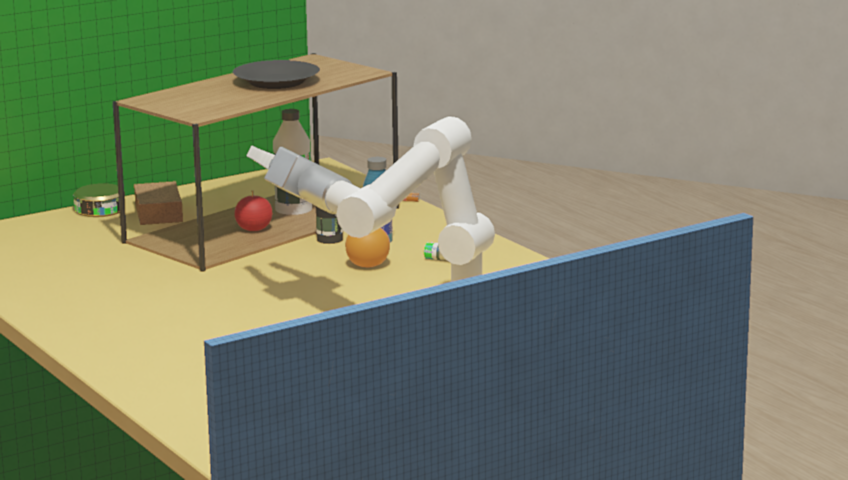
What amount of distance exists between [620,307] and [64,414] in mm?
1349

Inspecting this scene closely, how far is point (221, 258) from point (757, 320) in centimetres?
216.7

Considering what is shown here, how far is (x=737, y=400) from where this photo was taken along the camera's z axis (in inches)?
111.79

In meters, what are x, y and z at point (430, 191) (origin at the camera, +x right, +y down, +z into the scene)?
(0.019, -0.144, 6.044)

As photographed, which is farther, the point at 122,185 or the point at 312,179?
the point at 122,185

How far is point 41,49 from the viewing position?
3438 millimetres

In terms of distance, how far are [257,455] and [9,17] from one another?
4.130 ft

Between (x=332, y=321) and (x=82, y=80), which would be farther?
(x=82, y=80)

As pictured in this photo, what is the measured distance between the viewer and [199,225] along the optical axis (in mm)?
3109

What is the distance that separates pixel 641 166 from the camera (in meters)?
6.168

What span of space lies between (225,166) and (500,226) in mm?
2113

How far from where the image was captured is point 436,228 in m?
3.318

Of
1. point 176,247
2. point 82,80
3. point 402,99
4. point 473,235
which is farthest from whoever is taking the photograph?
point 402,99

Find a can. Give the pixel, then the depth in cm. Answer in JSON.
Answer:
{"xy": [97, 200], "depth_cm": 338.2}

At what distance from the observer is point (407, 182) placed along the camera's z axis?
9.242 ft

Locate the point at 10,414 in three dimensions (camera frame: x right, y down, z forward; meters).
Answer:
(-0.729, 0.307, 3.590)

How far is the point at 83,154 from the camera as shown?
3.533 meters

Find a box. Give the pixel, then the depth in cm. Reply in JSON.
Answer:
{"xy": [158, 203], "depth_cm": 334.7}

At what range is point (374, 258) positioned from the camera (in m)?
3.116
